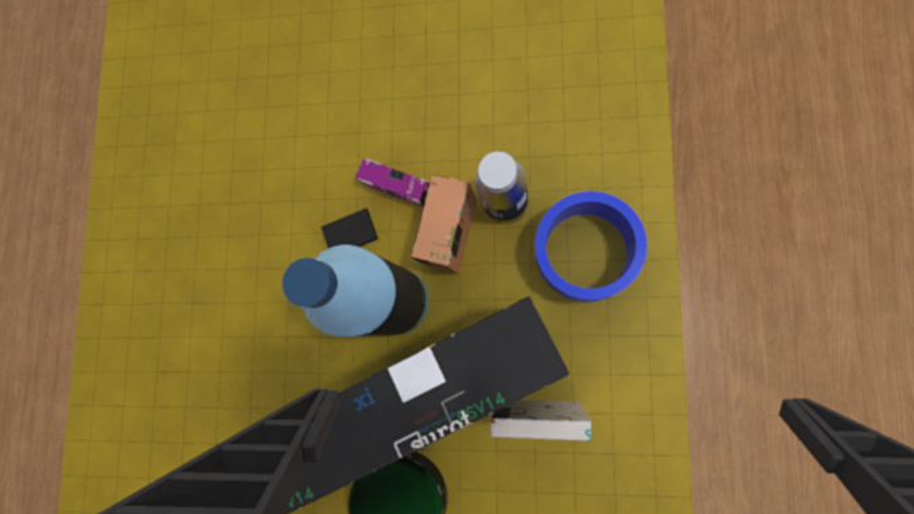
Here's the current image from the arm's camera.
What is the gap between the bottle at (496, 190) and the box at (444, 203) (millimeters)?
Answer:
7
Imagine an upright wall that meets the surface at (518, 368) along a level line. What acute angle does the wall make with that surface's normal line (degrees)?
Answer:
0
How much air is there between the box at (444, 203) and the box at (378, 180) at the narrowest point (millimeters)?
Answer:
13
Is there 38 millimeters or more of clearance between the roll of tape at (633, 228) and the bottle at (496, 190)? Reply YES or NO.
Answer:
NO.
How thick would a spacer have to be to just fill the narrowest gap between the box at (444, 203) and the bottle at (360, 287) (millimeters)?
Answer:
12
